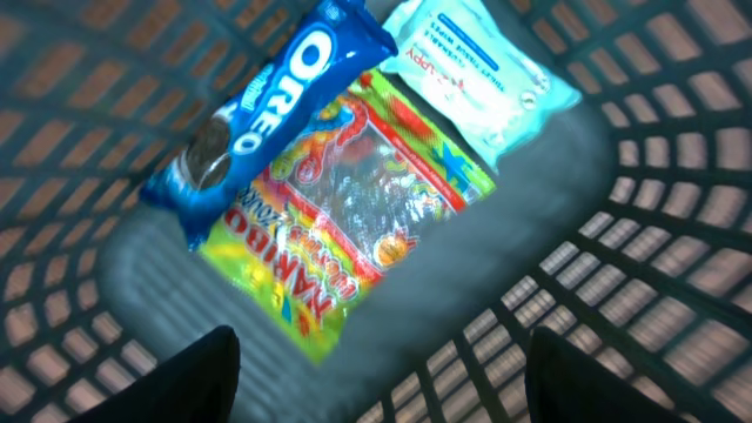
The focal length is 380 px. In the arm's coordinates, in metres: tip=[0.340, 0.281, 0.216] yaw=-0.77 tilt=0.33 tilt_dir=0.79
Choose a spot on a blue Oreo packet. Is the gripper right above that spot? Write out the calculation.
Blue Oreo packet: at (341, 42)
Going straight down, the gripper lands at: (375, 230)
Gap right in the picture ≈ -0.022 m
Gap up in the picture ≈ 0.118 m
Picture right, in the arm's axes = (cos(yaw), sin(yaw)) = (cos(-0.77), sin(-0.77)) = (0.718, -0.696)
Picture up, in the arm's axes = (-sin(yaw), cos(yaw)) = (0.696, 0.718)
Move = gap right * picture right + gap up * picture up = -0.022 * (0.718, -0.696) + 0.118 * (0.696, 0.718) = (0.066, 0.100) m
Goal = tip + move = (0.340, 0.281) + (0.066, 0.100) = (0.406, 0.381) m
Distance to move = sqrt(0.066^2 + 0.100^2) = 0.120 m
Lined up (within 0.02 m)? 0.120 >= 0.02, so no
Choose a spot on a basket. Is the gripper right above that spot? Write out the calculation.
Basket: at (602, 250)
Going straight down, the gripper lands at: (375, 230)
Gap right in the picture ≈ 0.141 m
Gap up in the picture ≈ -0.005 m
Picture right, in the arm's axes = (cos(yaw), sin(yaw)) = (cos(-0.77), sin(-0.77)) = (0.718, -0.696)
Picture up, in the arm's axes = (-sin(yaw), cos(yaw)) = (0.696, 0.718)
Move = gap right * picture right + gap up * picture up = 0.141 * (0.718, -0.696) + (-0.005) * (0.696, 0.718) = (0.098, -0.102) m
Goal = tip + move = (0.340, 0.281) + (0.098, -0.102) = (0.438, 0.179) m
Distance to move = sqrt(0.098^2 + (-0.102)^2) = 0.141 m
Lined up (within 0.02 m)? 0.141 >= 0.02, so no
